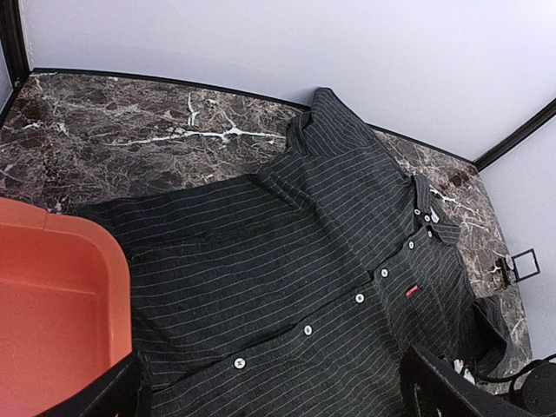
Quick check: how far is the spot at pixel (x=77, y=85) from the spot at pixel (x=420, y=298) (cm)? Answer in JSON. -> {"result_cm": 62.9}
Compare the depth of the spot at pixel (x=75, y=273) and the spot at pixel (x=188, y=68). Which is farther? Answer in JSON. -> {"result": "spot at pixel (x=188, y=68)"}
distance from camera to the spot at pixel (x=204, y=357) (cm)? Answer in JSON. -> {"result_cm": 27.2}
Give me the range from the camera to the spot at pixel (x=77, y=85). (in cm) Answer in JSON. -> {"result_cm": 36.4}
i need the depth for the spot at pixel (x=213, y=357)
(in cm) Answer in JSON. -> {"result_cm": 27.5}
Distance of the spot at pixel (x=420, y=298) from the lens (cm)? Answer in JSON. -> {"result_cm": 41.6}
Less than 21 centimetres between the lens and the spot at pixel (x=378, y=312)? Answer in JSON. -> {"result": false}
